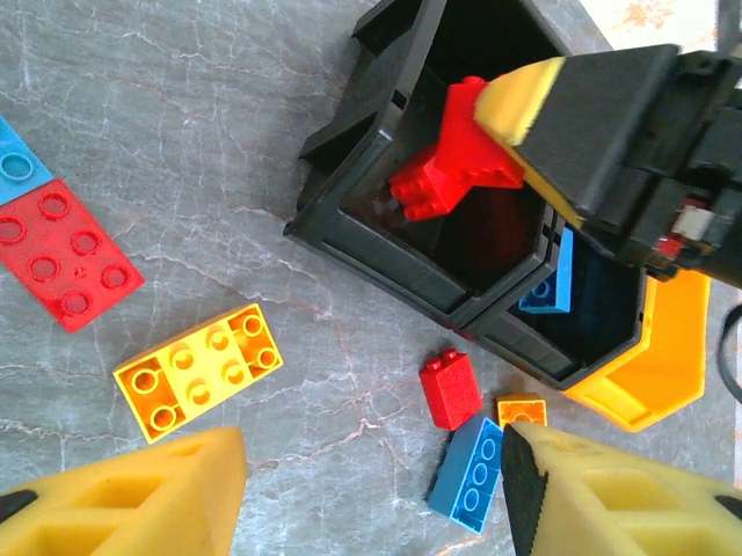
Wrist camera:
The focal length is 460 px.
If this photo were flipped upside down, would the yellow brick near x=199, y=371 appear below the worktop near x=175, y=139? no
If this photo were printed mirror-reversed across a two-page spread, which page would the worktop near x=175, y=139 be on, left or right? right
